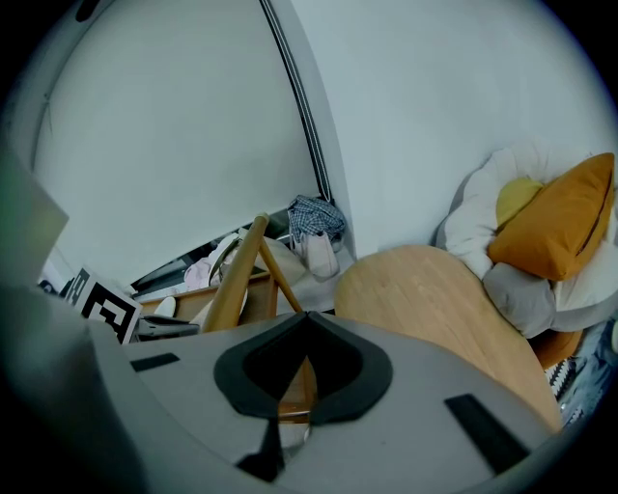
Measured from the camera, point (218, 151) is nineteen inches away.
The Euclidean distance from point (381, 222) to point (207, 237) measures thirty-three inches.
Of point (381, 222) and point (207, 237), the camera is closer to point (381, 222).
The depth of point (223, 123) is sixteen inches.
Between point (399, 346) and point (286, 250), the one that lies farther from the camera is point (286, 250).
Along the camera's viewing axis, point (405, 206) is nineteen inches out.
